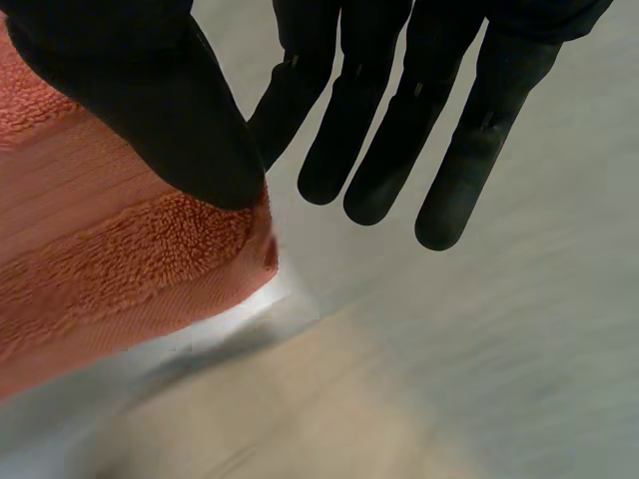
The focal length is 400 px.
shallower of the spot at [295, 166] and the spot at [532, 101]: the spot at [532, 101]
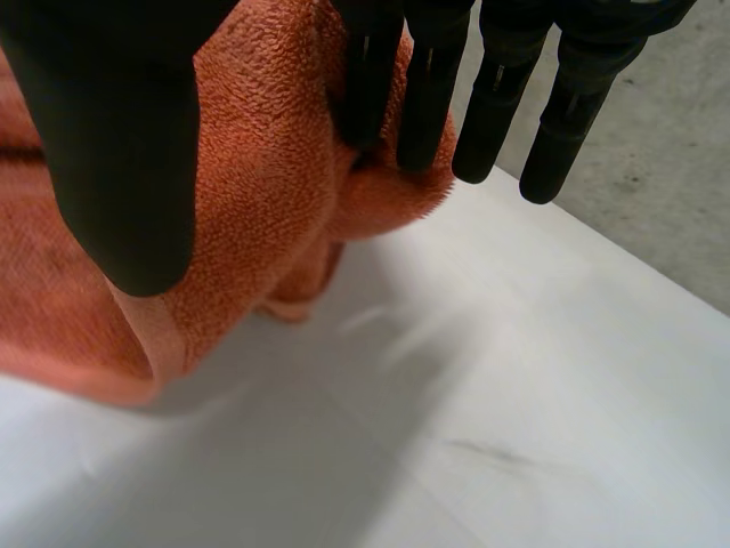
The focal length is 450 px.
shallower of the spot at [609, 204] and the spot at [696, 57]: the spot at [696, 57]
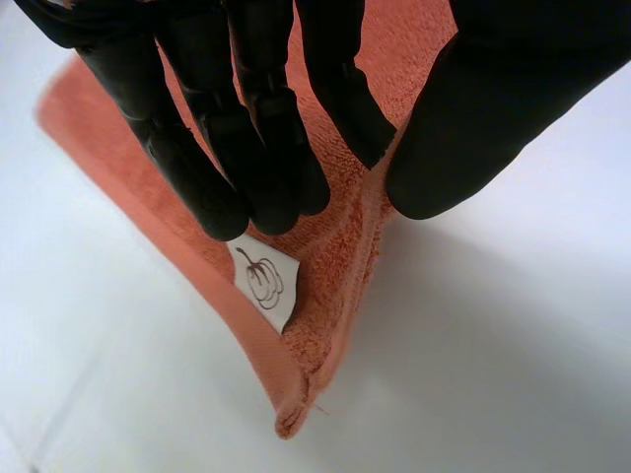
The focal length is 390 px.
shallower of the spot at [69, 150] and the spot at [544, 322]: the spot at [544, 322]
